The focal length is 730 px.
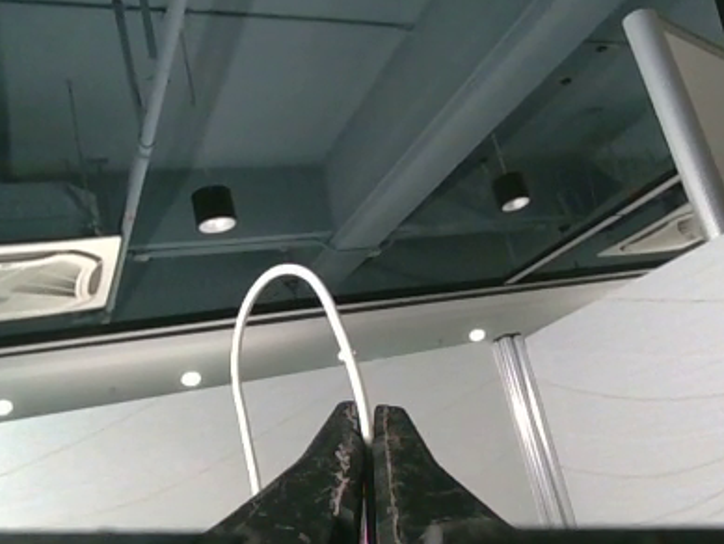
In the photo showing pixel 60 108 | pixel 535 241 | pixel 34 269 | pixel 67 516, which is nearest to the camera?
pixel 67 516

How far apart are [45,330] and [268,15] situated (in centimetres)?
225.3

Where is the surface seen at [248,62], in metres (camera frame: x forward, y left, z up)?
(3.788, 0.572, 1.050)

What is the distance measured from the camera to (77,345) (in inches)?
168.07

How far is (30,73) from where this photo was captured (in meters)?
3.431

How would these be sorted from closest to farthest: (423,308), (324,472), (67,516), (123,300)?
1. (324,472)
2. (67,516)
3. (123,300)
4. (423,308)

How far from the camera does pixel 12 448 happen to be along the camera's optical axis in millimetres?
769

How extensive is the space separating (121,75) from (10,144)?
2.666ft

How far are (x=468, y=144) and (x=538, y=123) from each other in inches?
36.27

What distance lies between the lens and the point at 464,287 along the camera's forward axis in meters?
5.417

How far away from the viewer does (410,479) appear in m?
0.097

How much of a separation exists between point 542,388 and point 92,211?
3053 mm

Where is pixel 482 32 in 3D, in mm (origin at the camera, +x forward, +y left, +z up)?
(3261, -529, 1038)

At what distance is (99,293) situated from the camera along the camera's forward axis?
3.920 m

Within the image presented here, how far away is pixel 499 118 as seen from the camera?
12.075 feet

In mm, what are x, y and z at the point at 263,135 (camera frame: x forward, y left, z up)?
(4476, 591, 813)

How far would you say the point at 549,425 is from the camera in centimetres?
98.4

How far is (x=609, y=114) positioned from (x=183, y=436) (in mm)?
4403

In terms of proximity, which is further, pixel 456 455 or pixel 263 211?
pixel 263 211

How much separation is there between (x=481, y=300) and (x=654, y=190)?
1439mm

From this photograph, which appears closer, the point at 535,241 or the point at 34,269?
the point at 34,269

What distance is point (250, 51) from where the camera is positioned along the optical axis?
370.9 cm

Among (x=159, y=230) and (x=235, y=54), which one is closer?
(x=235, y=54)
